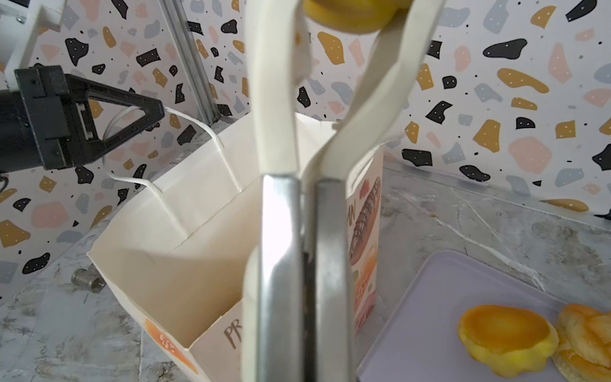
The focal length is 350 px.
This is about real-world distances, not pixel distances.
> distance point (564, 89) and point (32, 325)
About 828 mm
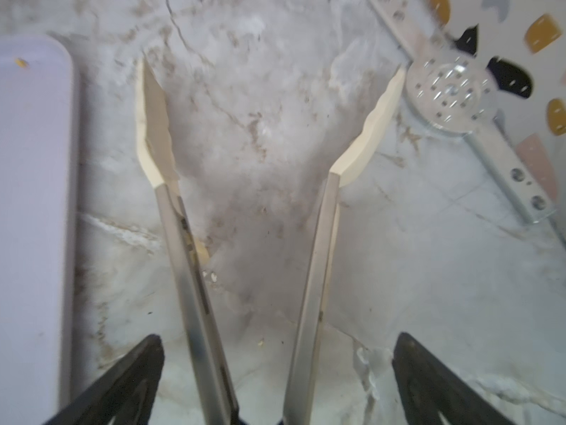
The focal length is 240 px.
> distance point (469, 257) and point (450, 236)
About 16 mm
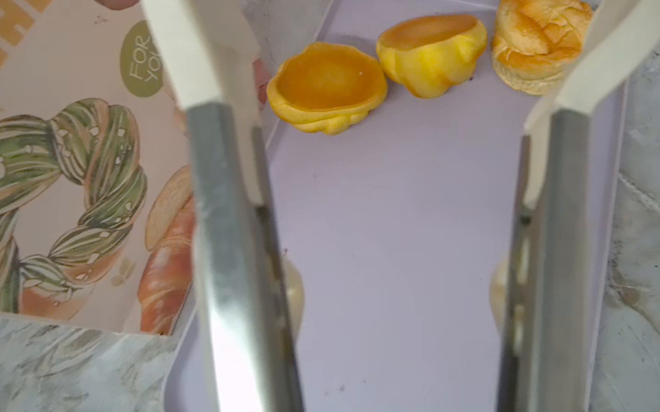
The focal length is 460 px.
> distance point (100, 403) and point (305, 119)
About 235 mm
